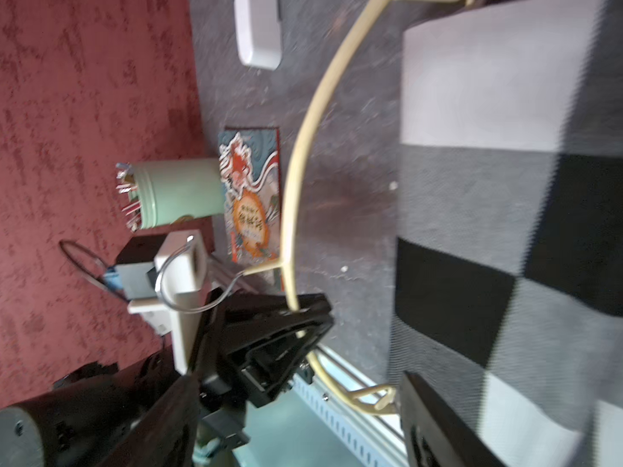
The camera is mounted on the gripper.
Forward gap along the approach axis between gripper tips and the plaid seen at <552, 321>? I need it in millimetres.
75

Is the plaid seen at <552, 321> right of the gripper or left of it?
right

